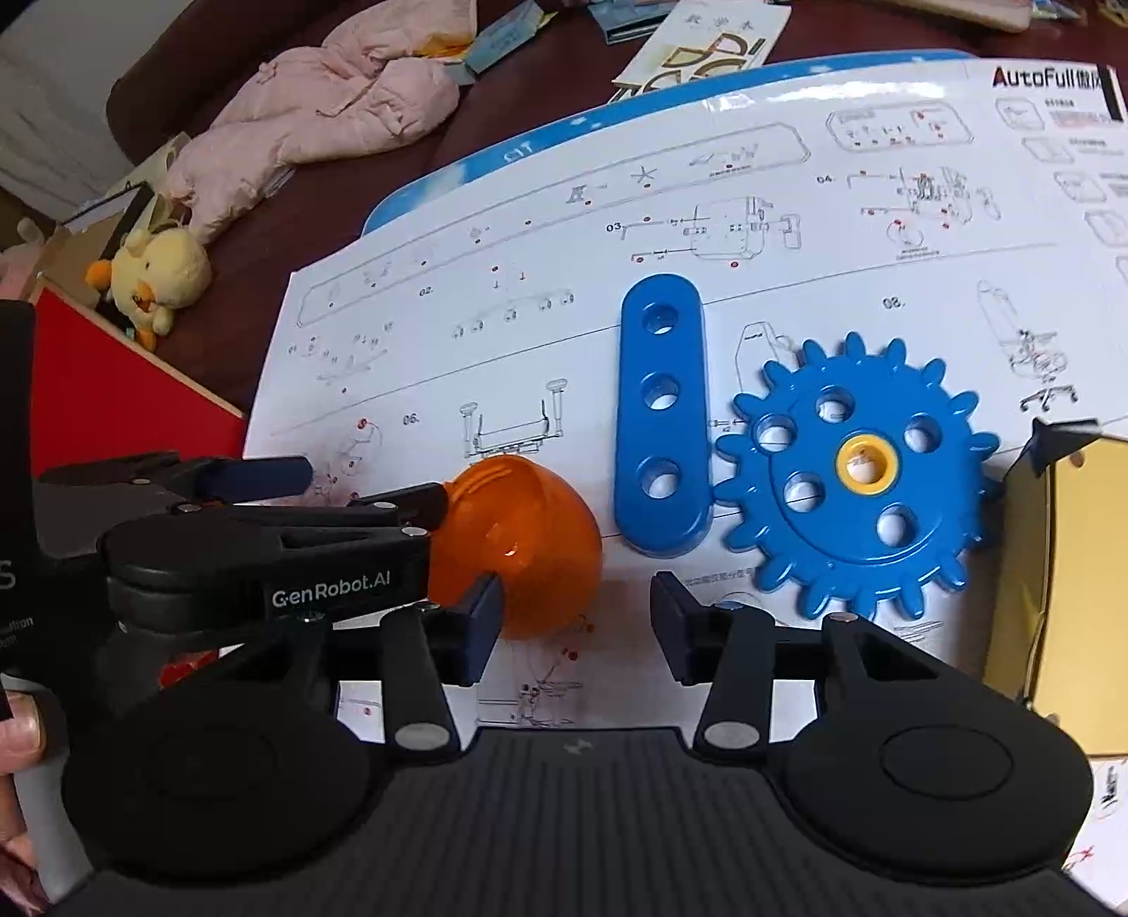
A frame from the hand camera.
Input: Should I advise someone starting from the blue three-hole bar at (659, 417) to search to the left in the image for the blue gear at (863, 468)? Answer in JSON.
Output: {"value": "no"}
Input: For someone facing the camera, would it be right to tell them the blue gear at (863, 468) is on their left compared to the blue three-hole bar at (659, 417)? Answer in JSON.
Output: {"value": "yes"}
